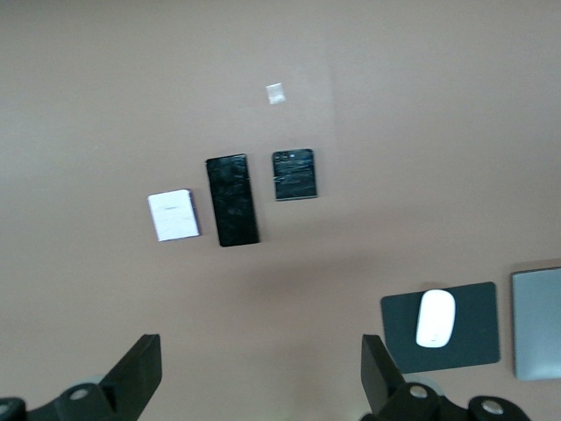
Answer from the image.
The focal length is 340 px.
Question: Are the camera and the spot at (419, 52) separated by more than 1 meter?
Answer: No

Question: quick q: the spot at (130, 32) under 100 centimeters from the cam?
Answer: Yes

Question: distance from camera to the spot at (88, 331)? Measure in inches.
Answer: 26.1 inches

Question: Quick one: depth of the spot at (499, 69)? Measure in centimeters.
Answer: 53.6 centimeters

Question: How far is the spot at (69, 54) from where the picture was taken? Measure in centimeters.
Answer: 56.4 centimeters

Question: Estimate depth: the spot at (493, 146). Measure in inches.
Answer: 22.0 inches

